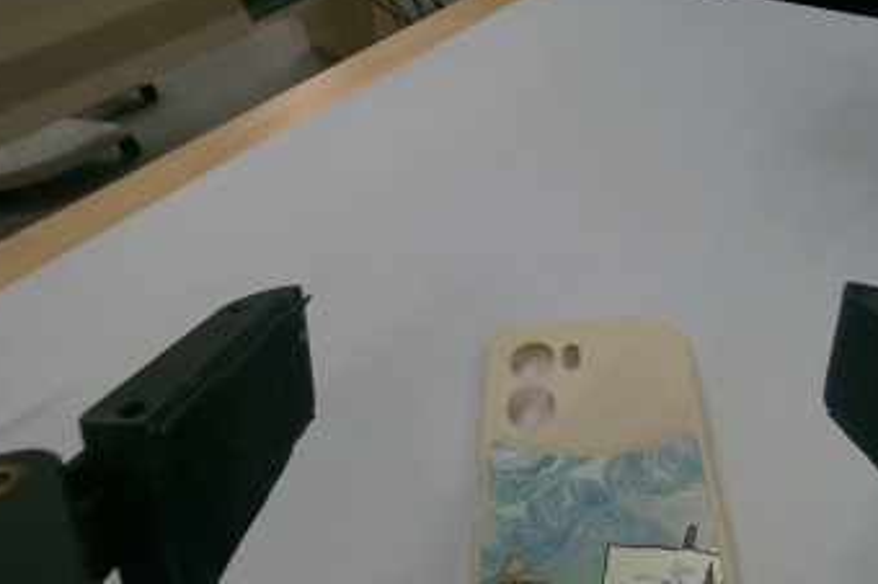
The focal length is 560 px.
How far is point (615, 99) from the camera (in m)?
0.366
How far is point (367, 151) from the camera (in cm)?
36.4
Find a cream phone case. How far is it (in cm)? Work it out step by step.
Pixel: (602, 510)
Endpoints: (481, 452), (708, 452)
Size in the image = 708 - 481 = 227 px
Physical size ≈ 7.8 cm
Depth = focal length · physical size / size in the image = 560 · 7.8 / 227 = 19.2 cm
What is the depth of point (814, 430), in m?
0.200
